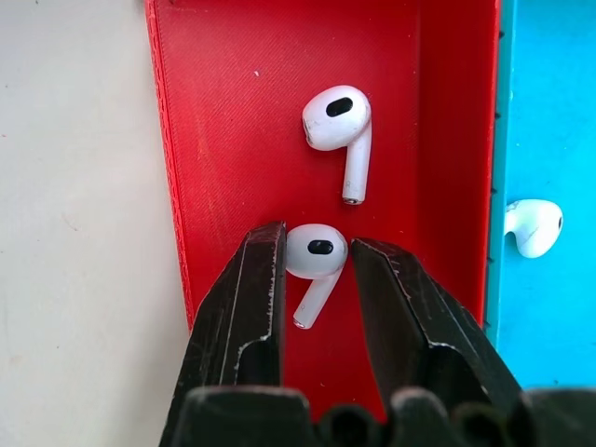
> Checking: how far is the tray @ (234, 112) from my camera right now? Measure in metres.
0.098 m
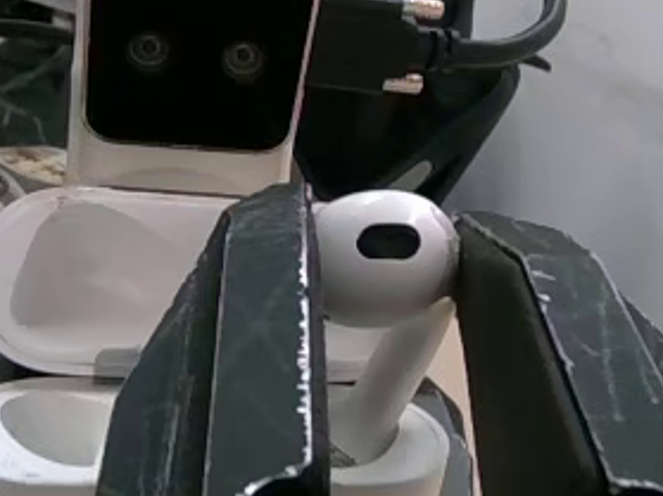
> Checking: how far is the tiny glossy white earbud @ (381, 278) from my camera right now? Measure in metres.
0.099 m
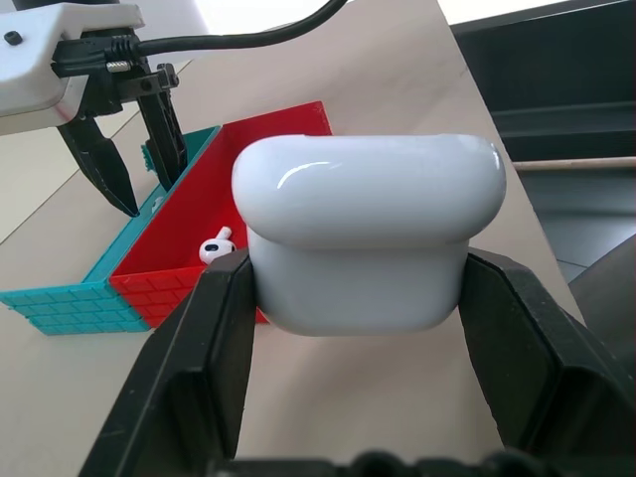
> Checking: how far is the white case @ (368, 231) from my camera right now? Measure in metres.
0.073 m
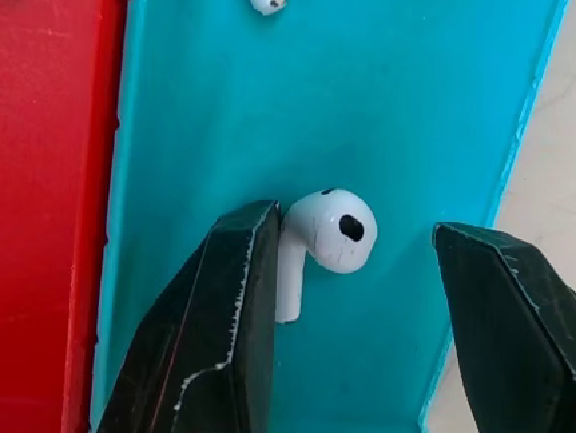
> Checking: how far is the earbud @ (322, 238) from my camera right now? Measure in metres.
0.097 m
